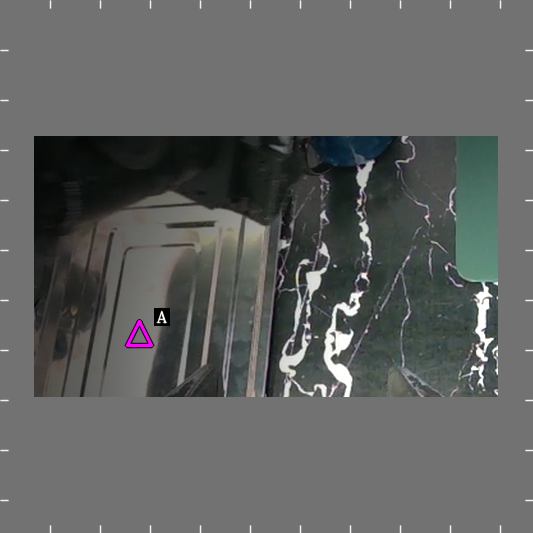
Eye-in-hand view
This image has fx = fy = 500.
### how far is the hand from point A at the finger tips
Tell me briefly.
Looks like 0.373 m.

